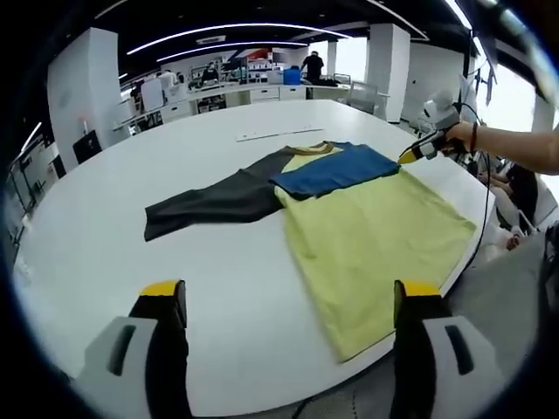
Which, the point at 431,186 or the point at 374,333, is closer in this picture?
the point at 374,333

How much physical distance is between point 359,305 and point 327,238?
9.8cm

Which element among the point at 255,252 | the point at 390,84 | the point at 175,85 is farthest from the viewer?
the point at 390,84

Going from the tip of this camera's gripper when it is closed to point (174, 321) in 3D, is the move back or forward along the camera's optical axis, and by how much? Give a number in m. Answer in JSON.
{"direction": "back", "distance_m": 0.061}

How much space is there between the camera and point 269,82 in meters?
2.56

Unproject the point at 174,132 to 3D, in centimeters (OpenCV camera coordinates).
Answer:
(-50.1, -32.2, 65.6)

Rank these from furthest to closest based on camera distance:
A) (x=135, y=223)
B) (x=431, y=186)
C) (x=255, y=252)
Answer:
(x=431, y=186)
(x=135, y=223)
(x=255, y=252)

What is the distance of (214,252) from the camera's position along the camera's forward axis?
0.22 metres

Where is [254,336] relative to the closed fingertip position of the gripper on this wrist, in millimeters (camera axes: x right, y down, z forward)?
(-30, 79, 22)

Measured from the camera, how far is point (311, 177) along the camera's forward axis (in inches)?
13.23

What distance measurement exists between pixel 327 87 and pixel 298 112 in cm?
208.2

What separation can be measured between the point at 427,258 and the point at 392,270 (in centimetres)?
7.1

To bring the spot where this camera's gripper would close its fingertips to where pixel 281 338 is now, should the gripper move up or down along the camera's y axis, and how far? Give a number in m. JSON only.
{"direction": "down", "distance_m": 0.080}

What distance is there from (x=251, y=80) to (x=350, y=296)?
20.338ft

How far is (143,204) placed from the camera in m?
0.29

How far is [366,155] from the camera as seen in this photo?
0.43m

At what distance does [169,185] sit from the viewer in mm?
342

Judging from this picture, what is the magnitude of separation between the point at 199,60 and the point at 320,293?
23.706 feet

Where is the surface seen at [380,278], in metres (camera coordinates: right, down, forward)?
(0.112, 0.089, 0.191)

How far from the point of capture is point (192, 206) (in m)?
0.28

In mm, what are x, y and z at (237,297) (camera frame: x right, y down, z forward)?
(-56, 101, 179)

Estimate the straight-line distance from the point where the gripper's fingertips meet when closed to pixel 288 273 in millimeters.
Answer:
85

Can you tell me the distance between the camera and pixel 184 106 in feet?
5.69

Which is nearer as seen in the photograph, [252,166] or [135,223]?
[135,223]

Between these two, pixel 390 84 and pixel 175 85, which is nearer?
pixel 175 85

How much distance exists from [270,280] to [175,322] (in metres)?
0.14

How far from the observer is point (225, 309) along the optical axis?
0.17 metres
